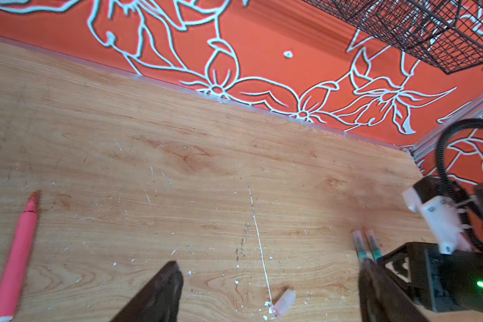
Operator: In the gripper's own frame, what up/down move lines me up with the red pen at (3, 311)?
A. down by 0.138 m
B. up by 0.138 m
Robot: A.
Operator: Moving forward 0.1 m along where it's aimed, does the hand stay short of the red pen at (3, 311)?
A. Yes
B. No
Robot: B.
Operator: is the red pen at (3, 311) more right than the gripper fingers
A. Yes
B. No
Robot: B.
